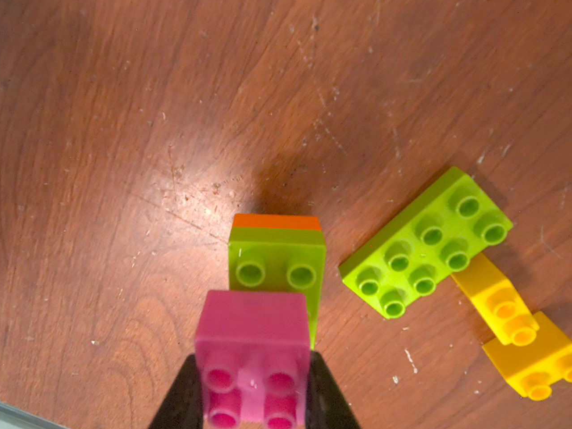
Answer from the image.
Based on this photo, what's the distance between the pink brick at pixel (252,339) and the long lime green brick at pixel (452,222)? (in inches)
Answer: It comes to 3.7in.
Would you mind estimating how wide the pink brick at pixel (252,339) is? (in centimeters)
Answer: I'd say 3.0cm.
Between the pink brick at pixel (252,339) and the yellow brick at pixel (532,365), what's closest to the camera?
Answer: It looks like the pink brick is nearer.
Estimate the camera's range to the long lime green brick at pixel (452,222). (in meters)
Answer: I'd say 0.121m.
